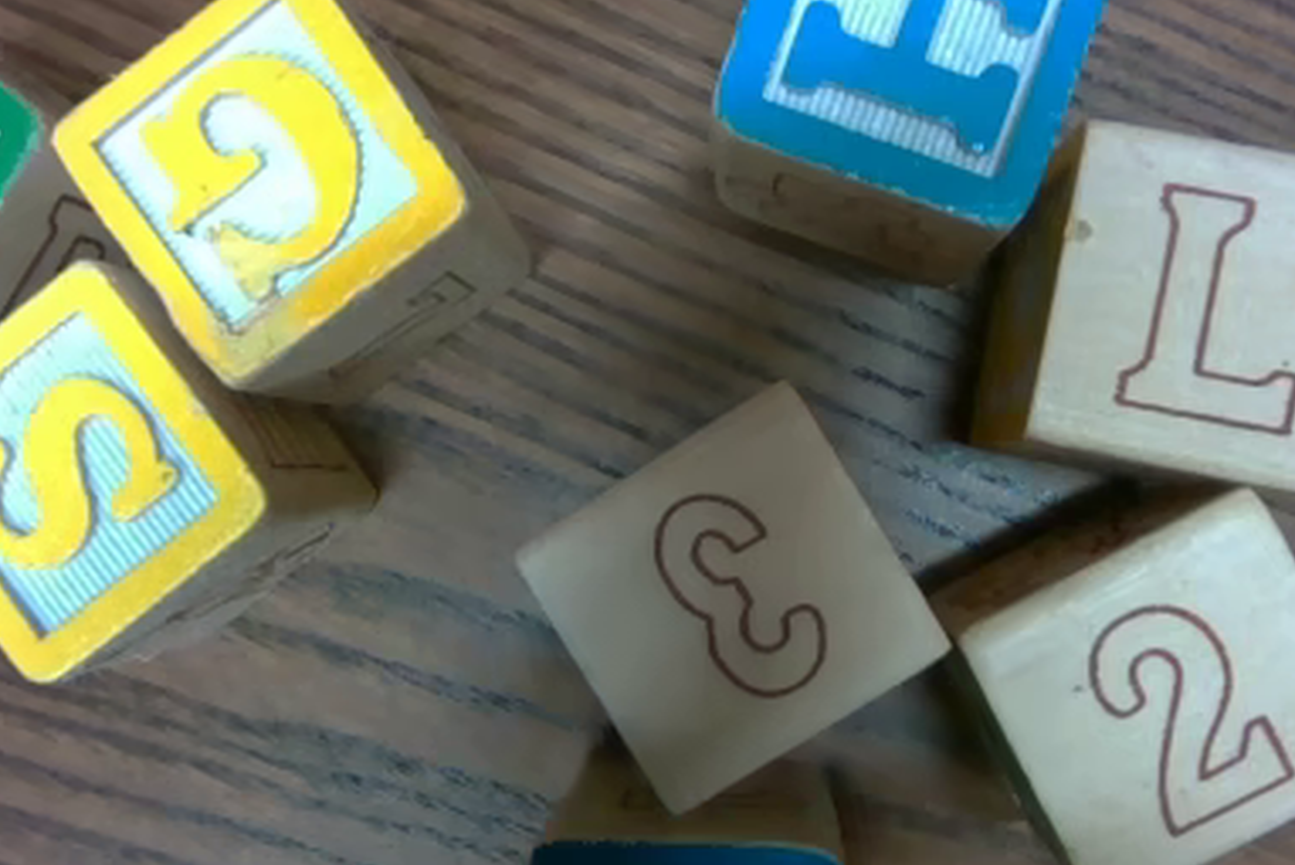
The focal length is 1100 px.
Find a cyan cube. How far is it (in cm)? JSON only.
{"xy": [917, 25], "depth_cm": 9.7}
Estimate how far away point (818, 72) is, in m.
0.097
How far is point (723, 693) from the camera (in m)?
0.101
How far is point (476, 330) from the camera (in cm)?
13.1
